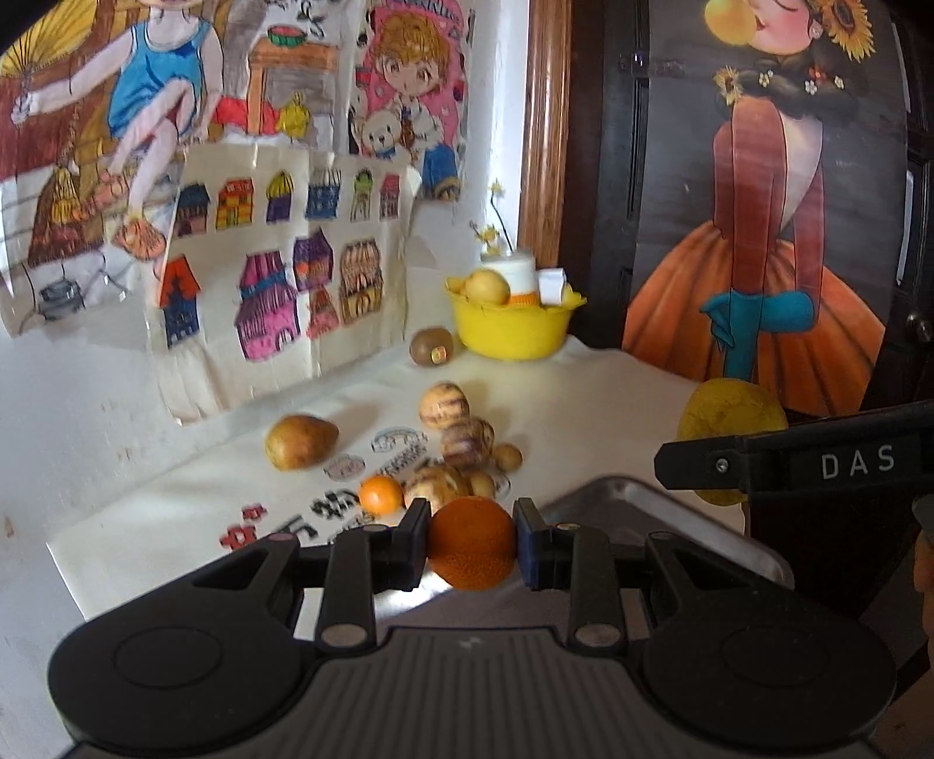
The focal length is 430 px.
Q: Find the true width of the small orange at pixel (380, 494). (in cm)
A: 3.6 cm
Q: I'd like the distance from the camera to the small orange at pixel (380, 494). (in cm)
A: 32.6 cm
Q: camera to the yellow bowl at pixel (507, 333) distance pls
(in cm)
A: 59.6 cm
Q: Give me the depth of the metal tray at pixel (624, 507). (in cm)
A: 36.1 cm
